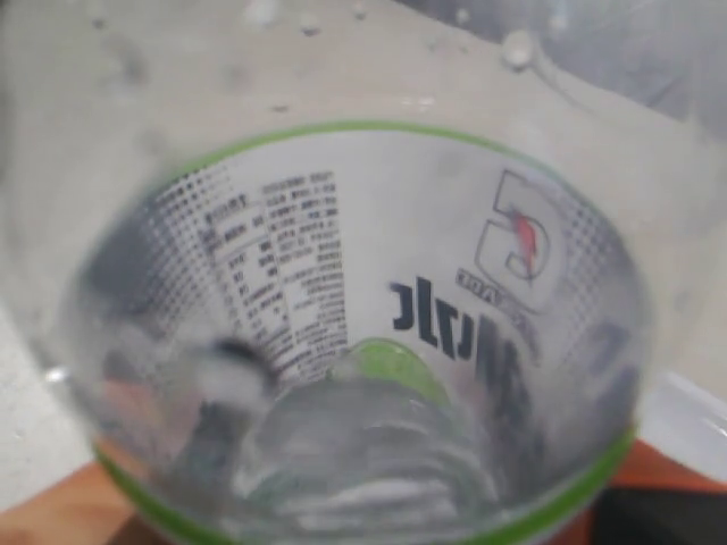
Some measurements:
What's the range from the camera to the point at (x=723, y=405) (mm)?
About 225 millimeters from the camera.
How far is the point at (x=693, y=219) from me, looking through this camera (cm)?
34.8 centimeters or so.
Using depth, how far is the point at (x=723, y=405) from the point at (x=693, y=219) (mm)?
roughly 159 millimeters
